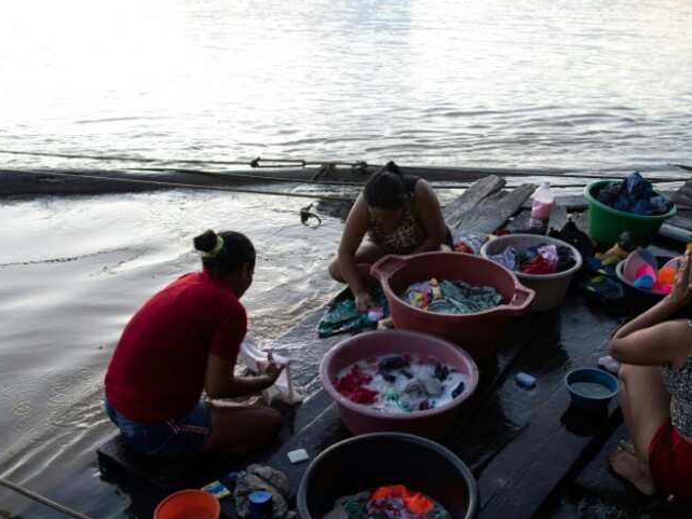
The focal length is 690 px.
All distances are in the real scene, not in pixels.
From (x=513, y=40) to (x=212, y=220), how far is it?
726 inches

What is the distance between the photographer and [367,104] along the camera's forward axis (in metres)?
15.1

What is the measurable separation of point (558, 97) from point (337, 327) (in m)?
12.4

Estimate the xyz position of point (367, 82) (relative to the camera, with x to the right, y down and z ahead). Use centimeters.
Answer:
(55, -438, 1720)

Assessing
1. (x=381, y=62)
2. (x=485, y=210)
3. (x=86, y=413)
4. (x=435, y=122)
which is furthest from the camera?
(x=381, y=62)

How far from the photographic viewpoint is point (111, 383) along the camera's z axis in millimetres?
3202

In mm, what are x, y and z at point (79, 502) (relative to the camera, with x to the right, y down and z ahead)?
(-1283, 1176, 3444)

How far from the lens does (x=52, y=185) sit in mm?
9314

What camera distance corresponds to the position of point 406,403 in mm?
3313

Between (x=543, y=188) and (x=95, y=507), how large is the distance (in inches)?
172

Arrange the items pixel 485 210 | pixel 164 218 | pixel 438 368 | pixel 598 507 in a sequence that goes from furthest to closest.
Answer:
pixel 164 218, pixel 485 210, pixel 438 368, pixel 598 507

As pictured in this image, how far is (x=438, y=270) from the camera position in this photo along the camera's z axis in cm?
437

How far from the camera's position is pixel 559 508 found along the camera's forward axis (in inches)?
115

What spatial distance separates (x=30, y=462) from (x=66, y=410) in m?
0.54

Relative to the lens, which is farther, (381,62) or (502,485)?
(381,62)

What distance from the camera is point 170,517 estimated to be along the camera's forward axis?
2.89 m

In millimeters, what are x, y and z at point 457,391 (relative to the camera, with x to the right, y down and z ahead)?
(549, 648, 3369)

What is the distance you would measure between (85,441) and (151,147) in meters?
8.53

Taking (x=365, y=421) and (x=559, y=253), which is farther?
(x=559, y=253)

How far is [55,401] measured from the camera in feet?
15.6

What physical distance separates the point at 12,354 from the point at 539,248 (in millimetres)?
3952

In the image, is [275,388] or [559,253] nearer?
[275,388]

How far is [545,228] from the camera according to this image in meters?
5.72
